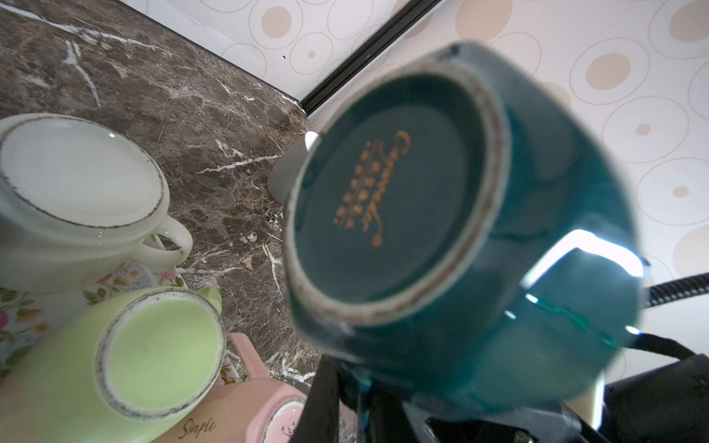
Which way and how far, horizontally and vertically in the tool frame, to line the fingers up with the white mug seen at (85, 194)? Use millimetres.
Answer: 149 millimetres to the left; 38 millimetres up
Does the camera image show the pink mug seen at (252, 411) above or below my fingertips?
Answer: Below
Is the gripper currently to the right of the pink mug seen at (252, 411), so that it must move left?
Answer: Yes
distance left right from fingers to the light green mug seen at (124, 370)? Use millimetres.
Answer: 99 millimetres to the left
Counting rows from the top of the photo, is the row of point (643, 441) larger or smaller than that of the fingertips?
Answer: Larger
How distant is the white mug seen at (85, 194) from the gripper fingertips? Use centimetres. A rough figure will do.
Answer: 17 centimetres
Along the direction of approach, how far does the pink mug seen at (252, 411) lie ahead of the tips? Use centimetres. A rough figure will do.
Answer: 2 centimetres
